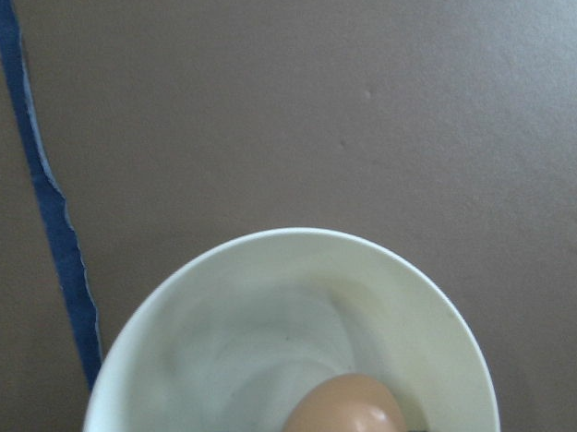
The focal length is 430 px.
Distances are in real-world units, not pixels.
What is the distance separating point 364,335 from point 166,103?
0.12 meters

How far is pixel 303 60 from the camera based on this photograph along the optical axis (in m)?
0.20

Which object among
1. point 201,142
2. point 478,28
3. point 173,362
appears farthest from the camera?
point 478,28

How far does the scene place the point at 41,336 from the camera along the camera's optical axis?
154 mm

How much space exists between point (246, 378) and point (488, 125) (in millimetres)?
162

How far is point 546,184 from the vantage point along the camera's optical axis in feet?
0.69

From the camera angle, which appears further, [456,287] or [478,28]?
[478,28]

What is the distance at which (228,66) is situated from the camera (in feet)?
0.62

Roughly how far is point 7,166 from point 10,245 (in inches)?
1.19

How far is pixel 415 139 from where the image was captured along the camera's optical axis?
20.0 centimetres

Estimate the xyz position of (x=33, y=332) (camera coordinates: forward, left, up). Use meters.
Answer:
(0.154, 0.092, -0.042)

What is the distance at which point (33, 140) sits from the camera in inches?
6.57

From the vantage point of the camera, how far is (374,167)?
193mm

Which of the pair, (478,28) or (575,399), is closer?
(575,399)

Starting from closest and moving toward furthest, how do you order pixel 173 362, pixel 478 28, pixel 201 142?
pixel 173 362 < pixel 201 142 < pixel 478 28

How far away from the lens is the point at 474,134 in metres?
0.21

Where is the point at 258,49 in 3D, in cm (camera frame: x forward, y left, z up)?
(19.3, 1.4, 7.5)

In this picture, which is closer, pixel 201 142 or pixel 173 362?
pixel 173 362

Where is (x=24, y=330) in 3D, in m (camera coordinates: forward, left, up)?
(0.154, 0.095, -0.041)

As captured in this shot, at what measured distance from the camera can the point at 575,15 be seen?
0.767 feet

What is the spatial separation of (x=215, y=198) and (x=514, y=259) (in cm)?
13.9
